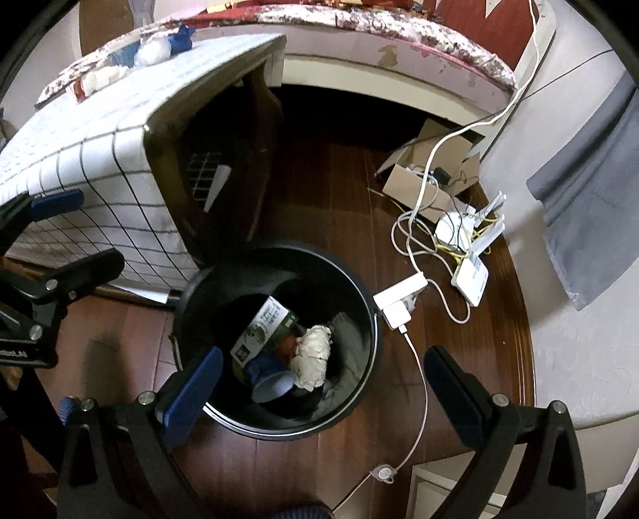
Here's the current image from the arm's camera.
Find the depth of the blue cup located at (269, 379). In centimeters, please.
36.0 cm

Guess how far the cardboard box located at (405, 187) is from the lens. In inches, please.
26.2 in

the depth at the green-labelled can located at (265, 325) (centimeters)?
40.3 cm

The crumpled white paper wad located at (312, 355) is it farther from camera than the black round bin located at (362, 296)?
Yes

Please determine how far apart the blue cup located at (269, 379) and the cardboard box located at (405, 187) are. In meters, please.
0.621 m

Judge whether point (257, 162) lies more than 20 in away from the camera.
Yes

